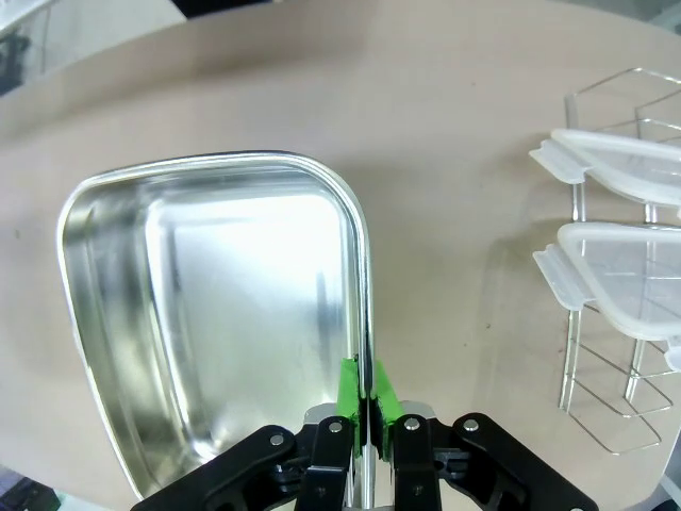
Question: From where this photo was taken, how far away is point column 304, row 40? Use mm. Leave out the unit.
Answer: 294

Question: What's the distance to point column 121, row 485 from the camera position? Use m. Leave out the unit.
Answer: 0.456

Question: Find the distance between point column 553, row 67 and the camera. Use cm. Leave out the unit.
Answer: 25.3

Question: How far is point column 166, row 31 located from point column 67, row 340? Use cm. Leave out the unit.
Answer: 39.4

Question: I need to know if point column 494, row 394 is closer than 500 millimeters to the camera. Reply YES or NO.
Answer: YES.

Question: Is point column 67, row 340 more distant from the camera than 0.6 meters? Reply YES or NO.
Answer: NO.

